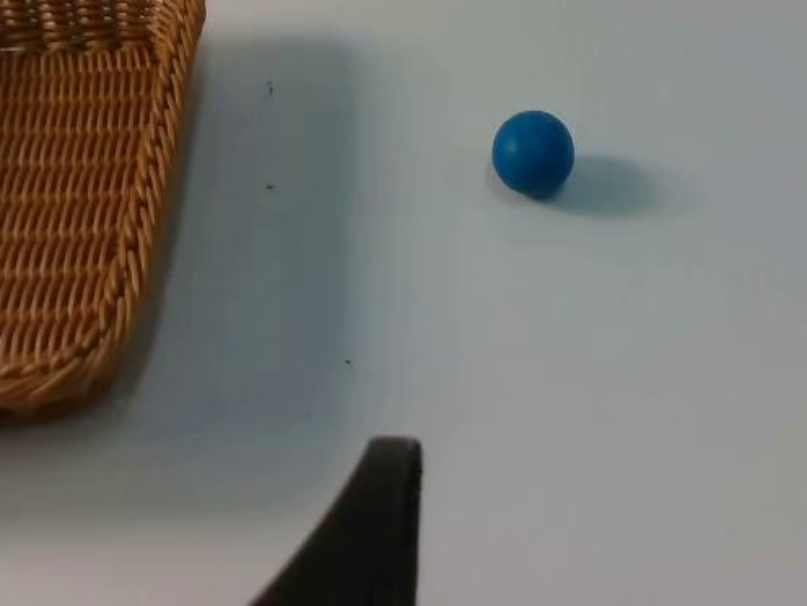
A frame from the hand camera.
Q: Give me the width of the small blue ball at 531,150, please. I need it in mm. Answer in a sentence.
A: Side to side, the width of the small blue ball at 531,150 is about 44 millimetres.
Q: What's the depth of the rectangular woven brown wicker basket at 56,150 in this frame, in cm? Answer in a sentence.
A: From the viewpoint of this photo, the rectangular woven brown wicker basket at 56,150 is 53.2 centimetres away.
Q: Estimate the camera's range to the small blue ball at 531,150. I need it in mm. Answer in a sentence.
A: Seen from the camera, the small blue ball at 531,150 lies at a depth of 492 millimetres.
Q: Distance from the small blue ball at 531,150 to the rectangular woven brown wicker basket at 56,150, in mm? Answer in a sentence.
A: Measured point to point, the rectangular woven brown wicker basket at 56,150 and the small blue ball at 531,150 are 253 millimetres apart.
